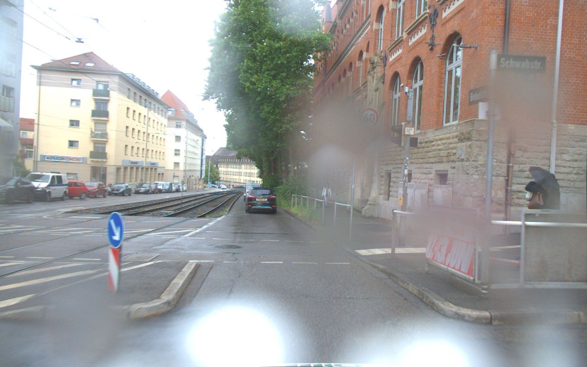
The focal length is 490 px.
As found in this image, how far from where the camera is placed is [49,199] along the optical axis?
1381 inches

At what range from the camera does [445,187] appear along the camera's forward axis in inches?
584

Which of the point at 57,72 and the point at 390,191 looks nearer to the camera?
the point at 390,191

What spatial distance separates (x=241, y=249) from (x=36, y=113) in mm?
67278

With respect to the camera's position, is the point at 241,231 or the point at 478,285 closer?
the point at 478,285

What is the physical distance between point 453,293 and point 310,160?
194 feet

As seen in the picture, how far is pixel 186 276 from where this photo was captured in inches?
282

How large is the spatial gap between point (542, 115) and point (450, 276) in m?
8.37

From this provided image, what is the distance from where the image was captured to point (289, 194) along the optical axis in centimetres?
3606

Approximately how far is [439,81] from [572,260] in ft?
38.5

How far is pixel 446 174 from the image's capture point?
1659 cm

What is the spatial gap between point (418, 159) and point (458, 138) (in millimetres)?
3745

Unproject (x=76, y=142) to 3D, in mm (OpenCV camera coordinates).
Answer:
(-31262, -5121, 69496)

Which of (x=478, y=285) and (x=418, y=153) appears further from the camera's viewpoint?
(x=418, y=153)

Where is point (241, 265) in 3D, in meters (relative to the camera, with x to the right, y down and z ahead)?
(-1.07, 1.52, 9.32)

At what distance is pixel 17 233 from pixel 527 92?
48.0ft

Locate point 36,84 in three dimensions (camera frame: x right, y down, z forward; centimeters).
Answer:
(-3610, -1262, 6812)

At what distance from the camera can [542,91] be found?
1409 centimetres

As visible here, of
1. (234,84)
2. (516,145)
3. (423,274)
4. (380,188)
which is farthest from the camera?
(234,84)

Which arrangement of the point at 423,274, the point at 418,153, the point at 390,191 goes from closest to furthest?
the point at 423,274 < the point at 418,153 < the point at 390,191

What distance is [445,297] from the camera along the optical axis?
6.47 m

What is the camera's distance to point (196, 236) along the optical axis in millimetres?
14059

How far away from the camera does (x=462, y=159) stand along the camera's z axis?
47.5 ft
